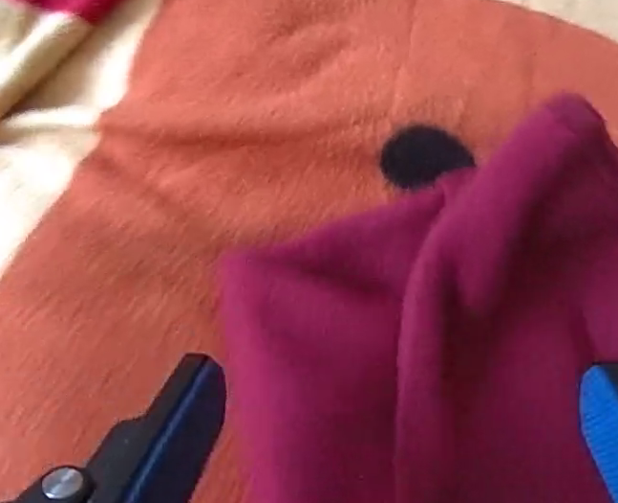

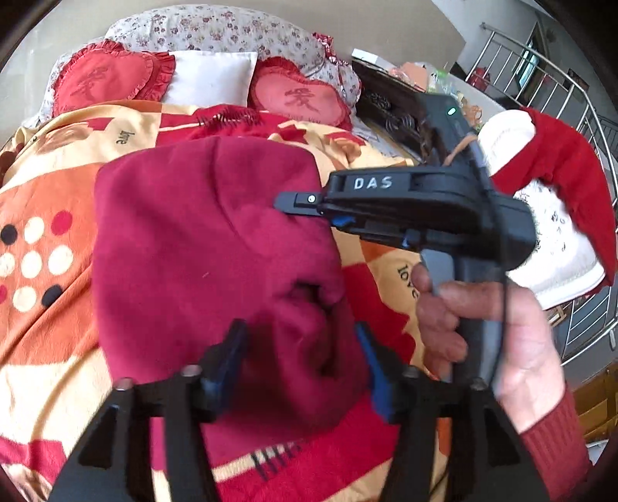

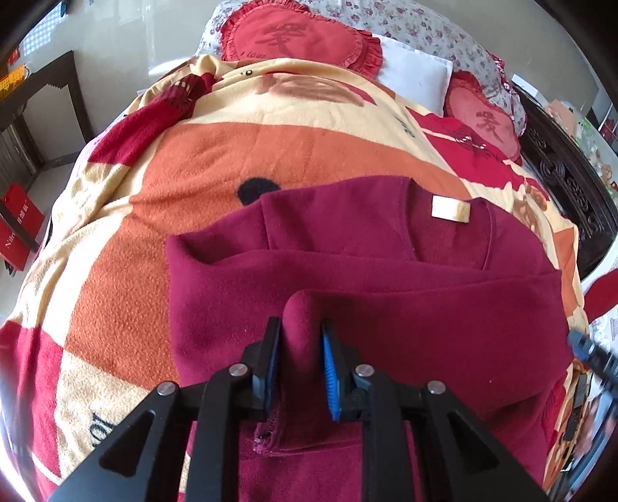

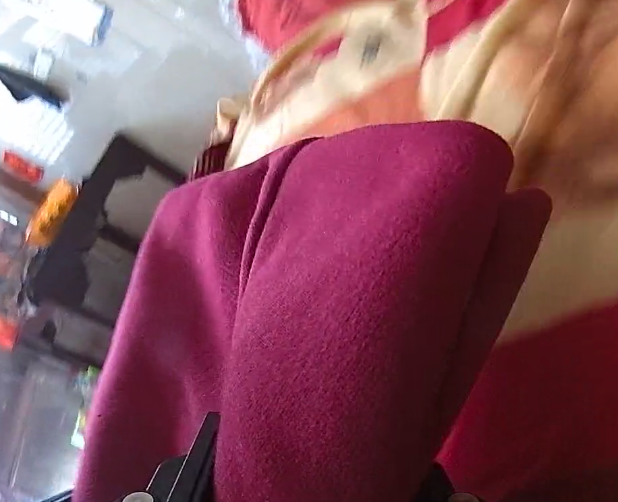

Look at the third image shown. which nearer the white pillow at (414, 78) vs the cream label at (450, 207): the cream label
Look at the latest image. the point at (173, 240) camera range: 0.20 m
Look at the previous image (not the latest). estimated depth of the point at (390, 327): 0.13 m
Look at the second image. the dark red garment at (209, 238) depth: 0.15 m
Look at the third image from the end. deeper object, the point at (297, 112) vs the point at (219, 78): the point at (297, 112)
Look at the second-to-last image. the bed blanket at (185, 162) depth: 0.18 m
